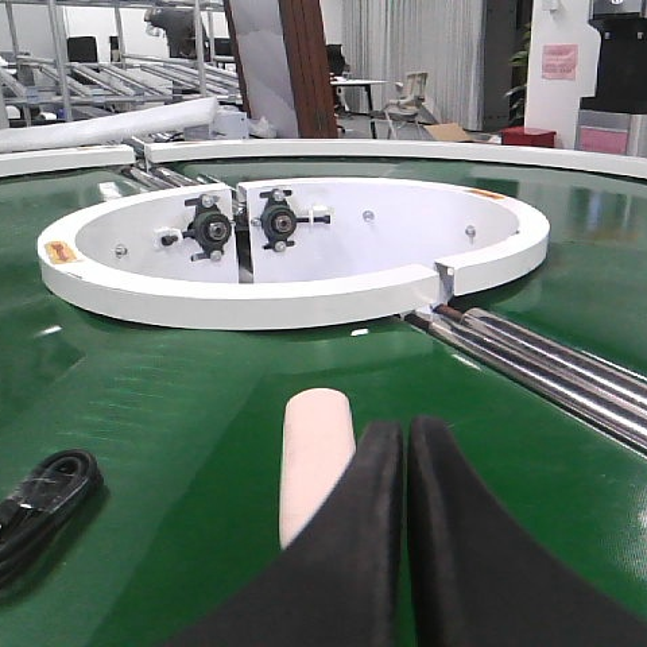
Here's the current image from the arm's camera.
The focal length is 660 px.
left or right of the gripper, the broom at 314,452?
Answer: left
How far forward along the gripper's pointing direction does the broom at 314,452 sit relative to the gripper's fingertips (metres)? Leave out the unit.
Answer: 0.192
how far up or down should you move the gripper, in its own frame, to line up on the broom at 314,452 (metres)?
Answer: 0.126 down
